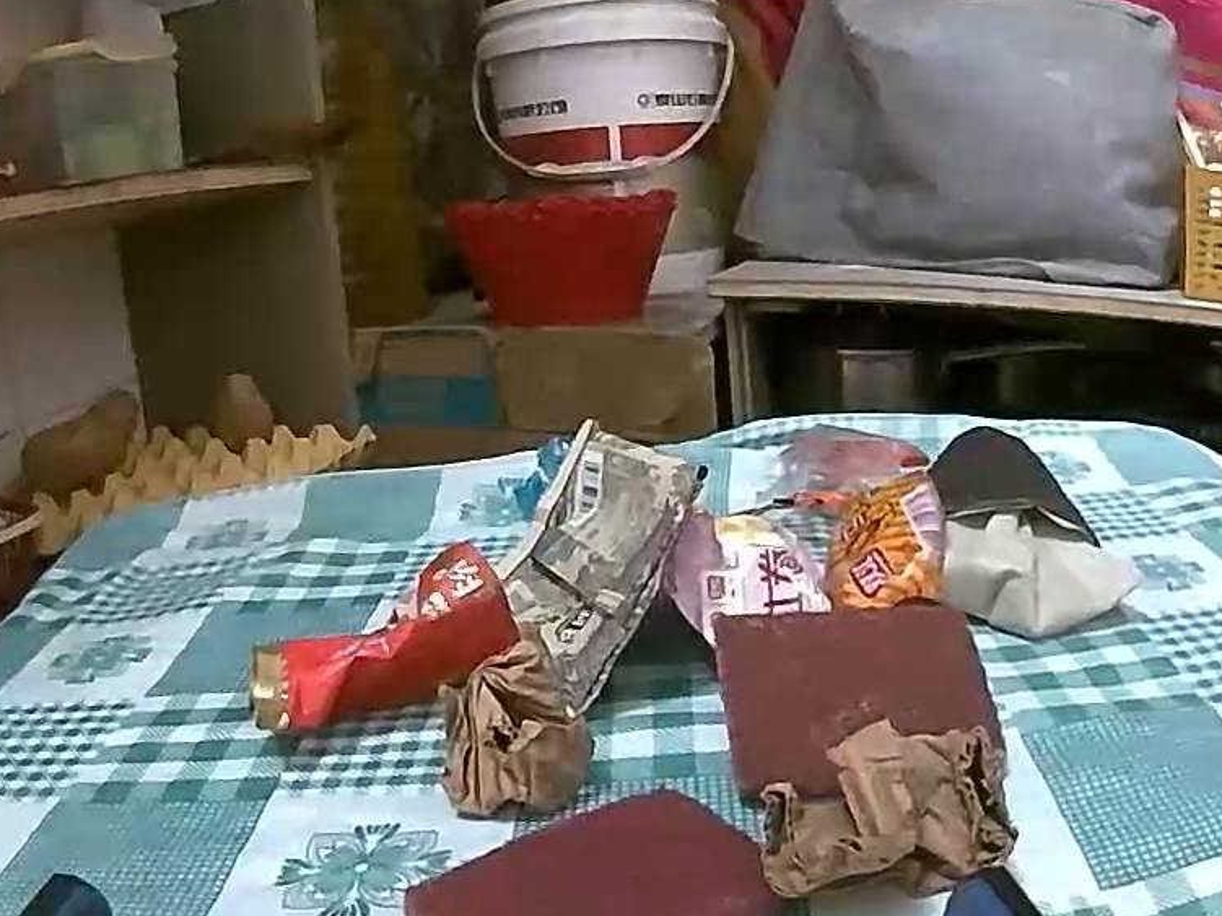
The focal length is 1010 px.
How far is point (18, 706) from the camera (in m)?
0.386
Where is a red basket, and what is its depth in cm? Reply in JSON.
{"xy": [581, 254], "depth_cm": 91.9}
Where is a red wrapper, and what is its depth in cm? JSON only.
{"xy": [454, 620], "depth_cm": 33.8}
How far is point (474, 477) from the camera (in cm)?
56.6
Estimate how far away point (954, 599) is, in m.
0.370
